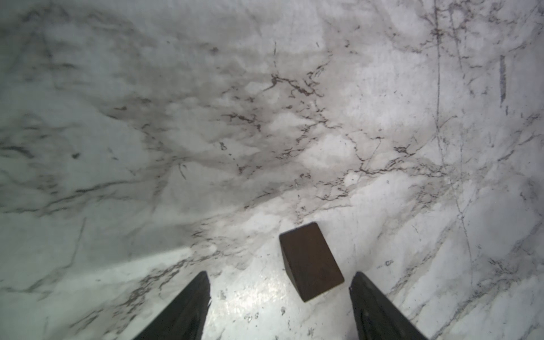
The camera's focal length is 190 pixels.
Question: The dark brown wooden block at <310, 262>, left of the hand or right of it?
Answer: Right

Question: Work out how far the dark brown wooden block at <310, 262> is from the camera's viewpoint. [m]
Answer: Approximately 0.117 metres

